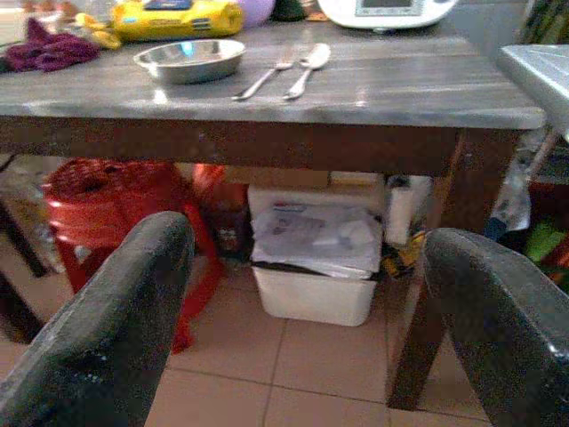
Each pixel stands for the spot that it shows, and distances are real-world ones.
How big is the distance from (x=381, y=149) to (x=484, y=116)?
10.4cm

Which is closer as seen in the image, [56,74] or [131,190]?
[56,74]

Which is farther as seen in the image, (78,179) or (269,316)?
(269,316)

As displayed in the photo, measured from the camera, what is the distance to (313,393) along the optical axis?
870 mm

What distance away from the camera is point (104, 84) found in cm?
50.9

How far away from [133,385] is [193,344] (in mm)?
1007

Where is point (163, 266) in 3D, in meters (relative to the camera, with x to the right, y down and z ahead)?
(-0.027, 0.011, 0.078)

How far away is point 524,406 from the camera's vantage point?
0.208ft

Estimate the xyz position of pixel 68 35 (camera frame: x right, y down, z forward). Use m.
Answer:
(-0.413, -0.336, 0.671)

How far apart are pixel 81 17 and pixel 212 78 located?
1.155 ft

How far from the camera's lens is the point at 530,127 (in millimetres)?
354

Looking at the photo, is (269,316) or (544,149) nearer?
(544,149)

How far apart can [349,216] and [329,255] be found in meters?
0.139

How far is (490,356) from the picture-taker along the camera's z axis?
0.072 m

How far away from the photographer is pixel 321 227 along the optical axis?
0.911 m

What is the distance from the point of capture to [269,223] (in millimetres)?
942

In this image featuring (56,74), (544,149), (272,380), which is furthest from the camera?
(272,380)

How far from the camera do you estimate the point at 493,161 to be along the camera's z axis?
39.3 centimetres

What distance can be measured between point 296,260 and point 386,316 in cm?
36.7

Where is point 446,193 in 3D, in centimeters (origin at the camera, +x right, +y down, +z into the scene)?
(19.0, -2.6, 43.6)

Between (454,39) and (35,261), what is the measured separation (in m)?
1.349

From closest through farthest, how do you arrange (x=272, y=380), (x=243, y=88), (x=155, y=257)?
(x=155, y=257)
(x=243, y=88)
(x=272, y=380)

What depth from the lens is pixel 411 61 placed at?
1.699 feet
